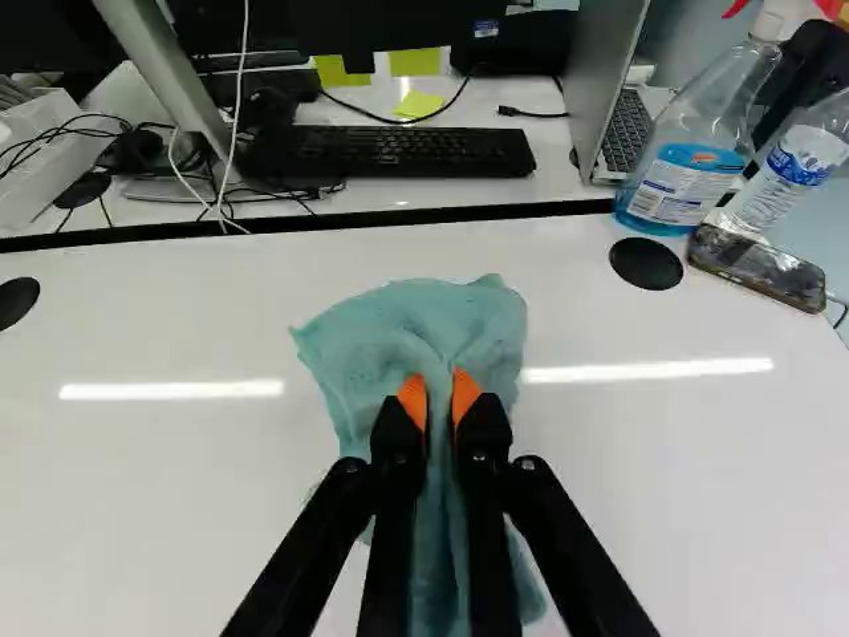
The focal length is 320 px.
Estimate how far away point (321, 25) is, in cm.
37.2
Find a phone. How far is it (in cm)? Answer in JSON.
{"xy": [750, 264], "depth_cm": 39.1}
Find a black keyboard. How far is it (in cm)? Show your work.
Position in the image: (287, 151)
Edges: (245, 152), (529, 150)
Size in the image = √((529 − 245)² + (152 − 150)²) = 284 px
Actual size ≈ 42.9 cm
Depth = focal length × actual size ÷ size in the image = 320 × 42.9 ÷ 284 = 48.3 cm
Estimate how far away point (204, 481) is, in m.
0.28
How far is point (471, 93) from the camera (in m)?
0.62
